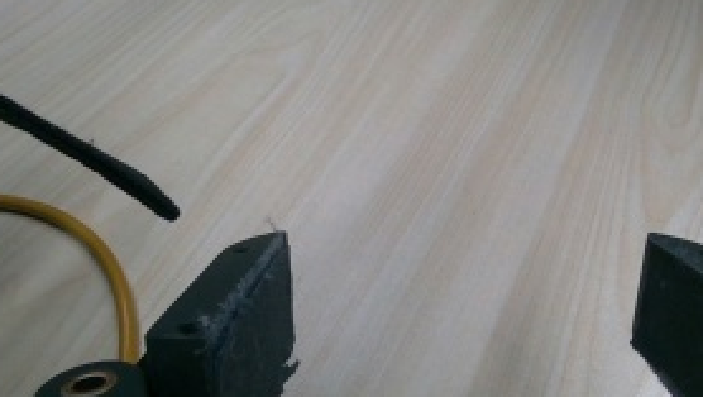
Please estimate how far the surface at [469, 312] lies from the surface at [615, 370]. 46 mm.
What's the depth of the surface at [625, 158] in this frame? 198 mm.
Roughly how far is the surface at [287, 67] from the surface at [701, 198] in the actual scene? 176 mm.
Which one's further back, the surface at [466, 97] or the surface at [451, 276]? The surface at [466, 97].
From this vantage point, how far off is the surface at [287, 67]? 251 mm.
